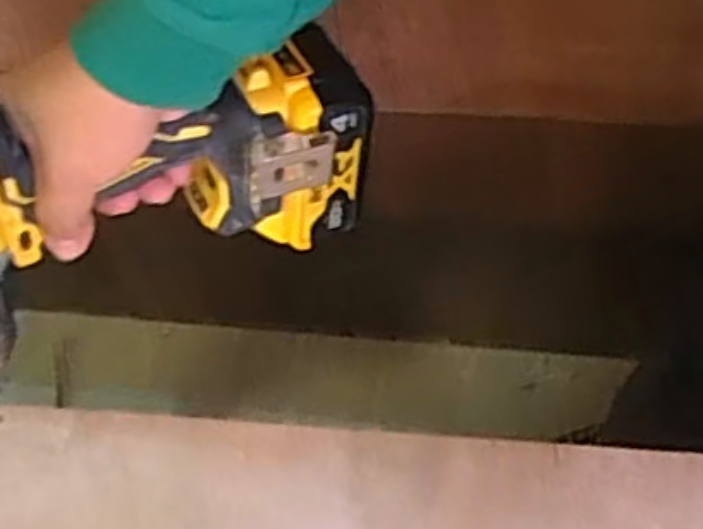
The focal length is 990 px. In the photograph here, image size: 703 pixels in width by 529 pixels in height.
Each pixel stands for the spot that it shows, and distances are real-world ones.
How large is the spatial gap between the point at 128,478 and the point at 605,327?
73.7 centimetres

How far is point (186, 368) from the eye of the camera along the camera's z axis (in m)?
1.305

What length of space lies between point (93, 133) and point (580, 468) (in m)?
0.335

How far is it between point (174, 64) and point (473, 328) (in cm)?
84.0

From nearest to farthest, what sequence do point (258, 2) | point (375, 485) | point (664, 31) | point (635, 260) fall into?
1. point (258, 2)
2. point (375, 485)
3. point (664, 31)
4. point (635, 260)

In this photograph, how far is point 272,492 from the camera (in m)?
0.593

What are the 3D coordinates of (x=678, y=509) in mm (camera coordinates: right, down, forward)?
(189, 142, 570)

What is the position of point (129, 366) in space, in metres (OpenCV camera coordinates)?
(-0.290, 0.134, 1.308)

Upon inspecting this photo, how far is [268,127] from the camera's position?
503mm

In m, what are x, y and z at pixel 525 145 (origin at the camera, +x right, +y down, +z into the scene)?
(0.167, -0.115, 0.951)

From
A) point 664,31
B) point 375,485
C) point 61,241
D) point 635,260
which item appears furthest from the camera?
point 635,260

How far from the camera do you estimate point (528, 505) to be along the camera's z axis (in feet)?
1.898

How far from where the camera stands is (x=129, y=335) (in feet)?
4.273

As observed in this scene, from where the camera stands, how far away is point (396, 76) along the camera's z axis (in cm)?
80.3

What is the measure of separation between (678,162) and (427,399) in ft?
1.548

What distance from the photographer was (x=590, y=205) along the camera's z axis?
1.013 meters

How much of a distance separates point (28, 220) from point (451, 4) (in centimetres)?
36.4

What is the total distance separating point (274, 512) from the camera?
0.588 metres

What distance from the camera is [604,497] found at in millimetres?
576

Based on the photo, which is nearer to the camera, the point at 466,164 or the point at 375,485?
the point at 375,485

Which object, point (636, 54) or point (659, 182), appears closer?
point (636, 54)

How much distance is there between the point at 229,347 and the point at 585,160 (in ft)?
1.825

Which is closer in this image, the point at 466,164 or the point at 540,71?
the point at 540,71
